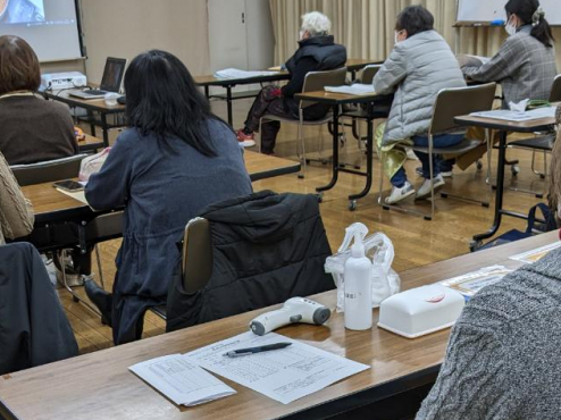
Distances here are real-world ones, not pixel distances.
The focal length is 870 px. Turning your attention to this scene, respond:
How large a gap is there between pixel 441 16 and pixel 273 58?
261 centimetres

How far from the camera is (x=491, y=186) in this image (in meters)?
5.87

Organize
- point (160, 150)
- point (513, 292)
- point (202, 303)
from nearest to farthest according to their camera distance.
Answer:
point (513, 292)
point (202, 303)
point (160, 150)

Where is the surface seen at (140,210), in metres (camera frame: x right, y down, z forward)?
(-0.43, 0.00, 2.67)

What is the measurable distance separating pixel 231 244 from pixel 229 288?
0.35ft

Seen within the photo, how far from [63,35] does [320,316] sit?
7.69 meters

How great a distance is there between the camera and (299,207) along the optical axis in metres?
2.21

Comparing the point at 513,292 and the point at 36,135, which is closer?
the point at 513,292

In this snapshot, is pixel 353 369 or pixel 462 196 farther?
pixel 462 196

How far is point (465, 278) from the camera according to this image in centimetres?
201

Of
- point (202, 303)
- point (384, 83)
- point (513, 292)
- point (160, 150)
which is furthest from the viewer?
point (384, 83)

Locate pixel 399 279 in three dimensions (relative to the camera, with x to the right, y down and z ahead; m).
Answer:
(0.27, 0.16, 2.01)

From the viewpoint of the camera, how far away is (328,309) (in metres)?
1.77

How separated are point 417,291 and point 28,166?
6.69 ft

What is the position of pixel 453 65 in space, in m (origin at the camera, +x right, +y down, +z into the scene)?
(1.04, -0.87, 5.41)

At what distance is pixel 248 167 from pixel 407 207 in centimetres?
222

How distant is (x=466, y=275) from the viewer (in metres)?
2.05

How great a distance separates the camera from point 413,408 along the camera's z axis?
5.96 ft

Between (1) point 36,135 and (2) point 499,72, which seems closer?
(1) point 36,135

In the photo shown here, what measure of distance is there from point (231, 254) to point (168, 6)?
7.76 meters

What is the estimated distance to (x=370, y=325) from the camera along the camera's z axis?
5.74ft

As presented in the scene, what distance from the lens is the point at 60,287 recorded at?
4.32 meters

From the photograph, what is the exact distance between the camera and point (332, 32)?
9399 mm
